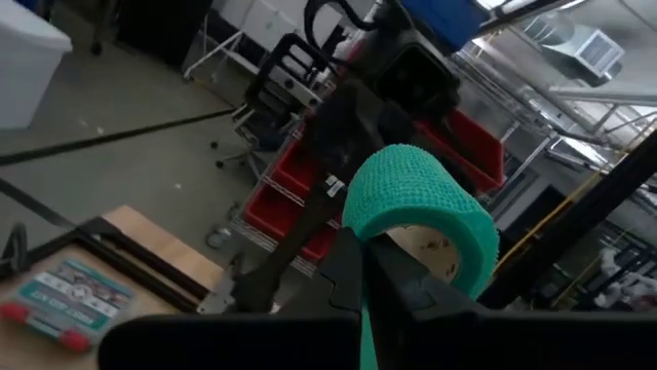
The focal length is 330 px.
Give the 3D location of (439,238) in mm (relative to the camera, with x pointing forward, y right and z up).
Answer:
(109, 36, -17)

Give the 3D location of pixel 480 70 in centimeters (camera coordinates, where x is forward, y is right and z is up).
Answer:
(433.9, 197.7, 154.3)

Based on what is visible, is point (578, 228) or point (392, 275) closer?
point (392, 275)

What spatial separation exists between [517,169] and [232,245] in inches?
162.95

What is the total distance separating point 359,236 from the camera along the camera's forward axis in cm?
9.8

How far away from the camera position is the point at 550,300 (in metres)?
4.96

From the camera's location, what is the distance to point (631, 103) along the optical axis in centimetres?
329.2

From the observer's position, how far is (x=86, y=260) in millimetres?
644

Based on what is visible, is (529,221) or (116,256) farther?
(529,221)

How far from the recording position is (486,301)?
1.969 ft

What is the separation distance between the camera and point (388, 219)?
104 millimetres

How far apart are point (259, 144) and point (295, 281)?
4.573 feet

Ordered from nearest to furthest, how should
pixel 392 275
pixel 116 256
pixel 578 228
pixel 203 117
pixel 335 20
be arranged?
pixel 392 275, pixel 578 228, pixel 116 256, pixel 203 117, pixel 335 20

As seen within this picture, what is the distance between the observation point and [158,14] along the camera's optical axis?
406.1cm

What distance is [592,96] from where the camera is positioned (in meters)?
3.71

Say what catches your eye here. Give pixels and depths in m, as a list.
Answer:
- bandage coil (421, 206): 0.101 m

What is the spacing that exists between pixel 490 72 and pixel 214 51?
3.86 meters

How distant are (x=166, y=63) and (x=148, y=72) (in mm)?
634
